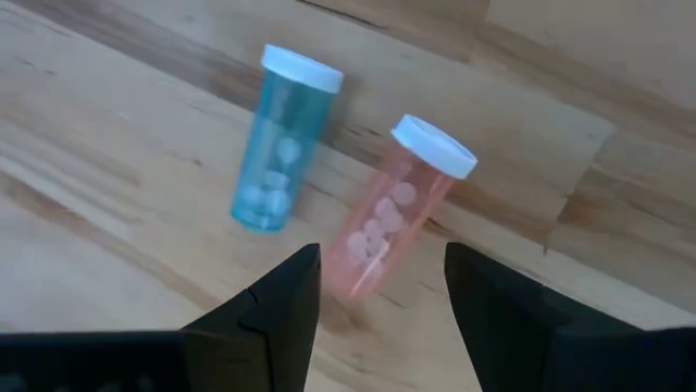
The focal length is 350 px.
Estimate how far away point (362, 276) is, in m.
0.142
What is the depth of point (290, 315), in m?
0.071
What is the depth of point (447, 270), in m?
0.104
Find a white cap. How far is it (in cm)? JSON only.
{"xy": [296, 66], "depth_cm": 11.8}
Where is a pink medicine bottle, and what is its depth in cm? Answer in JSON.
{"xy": [371, 248], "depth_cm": 13.9}
